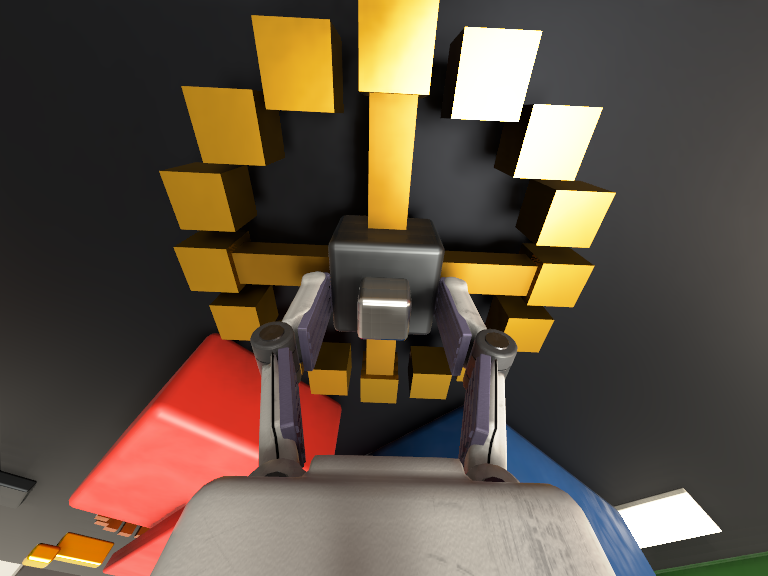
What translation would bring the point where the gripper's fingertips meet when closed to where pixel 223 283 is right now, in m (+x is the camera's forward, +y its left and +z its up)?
(0.021, 0.093, 0.012)

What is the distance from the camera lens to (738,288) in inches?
8.28

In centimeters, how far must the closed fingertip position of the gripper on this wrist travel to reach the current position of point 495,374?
6.3

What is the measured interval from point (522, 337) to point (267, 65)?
0.633 ft

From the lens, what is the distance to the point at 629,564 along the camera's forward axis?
304 millimetres

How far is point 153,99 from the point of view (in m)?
0.150

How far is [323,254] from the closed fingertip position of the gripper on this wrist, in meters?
0.049

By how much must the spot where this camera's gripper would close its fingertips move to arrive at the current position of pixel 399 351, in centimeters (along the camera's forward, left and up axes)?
(11.6, -1.4, -4.9)

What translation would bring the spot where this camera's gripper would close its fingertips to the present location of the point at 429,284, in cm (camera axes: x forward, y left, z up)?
(0.0, -2.3, 1.1)

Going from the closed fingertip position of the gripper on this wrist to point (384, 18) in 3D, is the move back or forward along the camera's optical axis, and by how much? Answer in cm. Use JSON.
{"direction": "back", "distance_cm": 3.9}

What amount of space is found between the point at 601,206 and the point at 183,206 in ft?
0.669

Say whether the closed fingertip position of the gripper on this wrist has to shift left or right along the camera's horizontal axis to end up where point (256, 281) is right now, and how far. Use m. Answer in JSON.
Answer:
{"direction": "left", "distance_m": 0.076}

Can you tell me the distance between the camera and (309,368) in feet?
0.374

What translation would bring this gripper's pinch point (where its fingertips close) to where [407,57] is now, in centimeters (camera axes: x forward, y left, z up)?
(-3.4, -0.9, 9.7)

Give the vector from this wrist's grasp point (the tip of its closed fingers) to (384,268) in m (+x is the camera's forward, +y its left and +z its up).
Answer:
(-0.004, 0.000, 0.019)

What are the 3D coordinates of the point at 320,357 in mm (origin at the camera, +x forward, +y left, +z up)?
(206, 48, -53)

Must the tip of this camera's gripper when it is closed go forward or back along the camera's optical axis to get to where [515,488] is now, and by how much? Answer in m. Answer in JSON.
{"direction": "back", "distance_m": 0.086}

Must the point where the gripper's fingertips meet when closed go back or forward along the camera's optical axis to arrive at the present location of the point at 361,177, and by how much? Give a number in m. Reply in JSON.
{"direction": "forward", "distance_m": 0.035}

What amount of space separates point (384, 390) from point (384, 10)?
0.208m

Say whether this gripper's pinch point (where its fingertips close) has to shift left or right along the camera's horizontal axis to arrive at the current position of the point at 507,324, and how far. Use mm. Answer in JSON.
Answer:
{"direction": "right", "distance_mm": 78}
